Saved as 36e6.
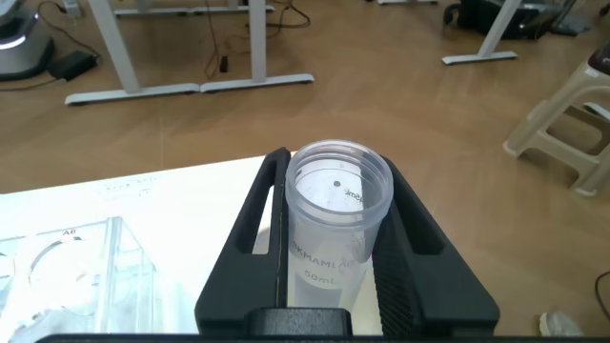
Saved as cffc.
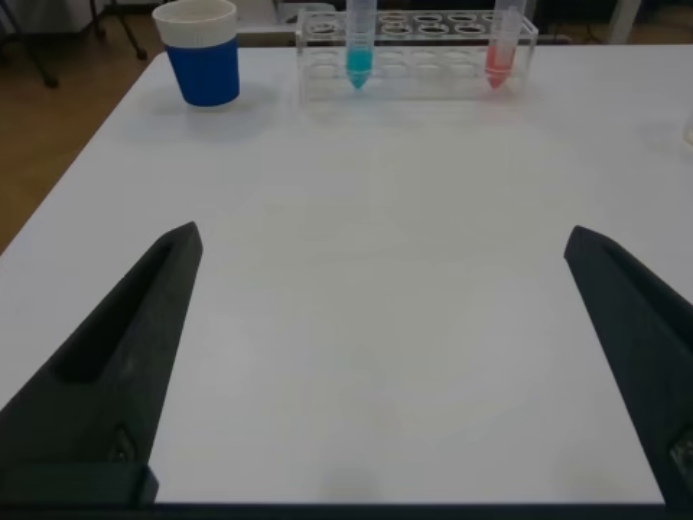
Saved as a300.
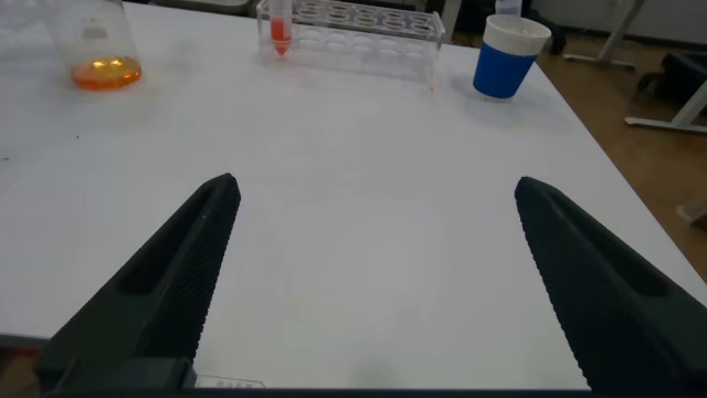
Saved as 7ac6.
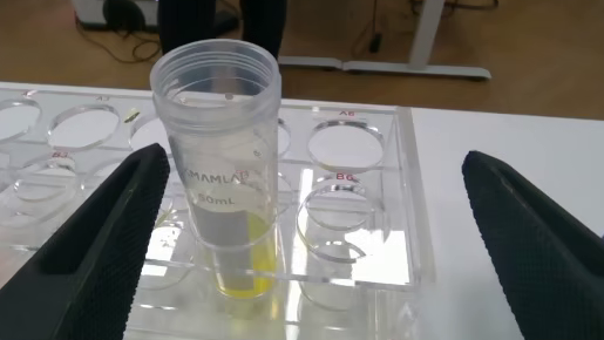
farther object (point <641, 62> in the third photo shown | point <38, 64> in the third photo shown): point <641, 62> in the third photo shown
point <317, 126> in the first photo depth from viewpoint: 1.45 m
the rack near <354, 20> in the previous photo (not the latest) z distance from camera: 0.49 m
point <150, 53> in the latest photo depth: 1.71 m
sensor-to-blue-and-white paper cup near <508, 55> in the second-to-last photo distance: 0.43 m
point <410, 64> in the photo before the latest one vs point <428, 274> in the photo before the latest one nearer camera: point <428, 274> in the photo before the latest one
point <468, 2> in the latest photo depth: 2.08 m
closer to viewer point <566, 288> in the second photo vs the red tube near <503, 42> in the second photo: point <566, 288> in the second photo
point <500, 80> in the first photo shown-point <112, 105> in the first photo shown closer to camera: point <112, 105> in the first photo shown
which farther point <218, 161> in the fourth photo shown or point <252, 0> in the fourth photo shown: point <252, 0> in the fourth photo shown
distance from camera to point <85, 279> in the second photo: 0.31 m
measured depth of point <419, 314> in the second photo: 0.29 m
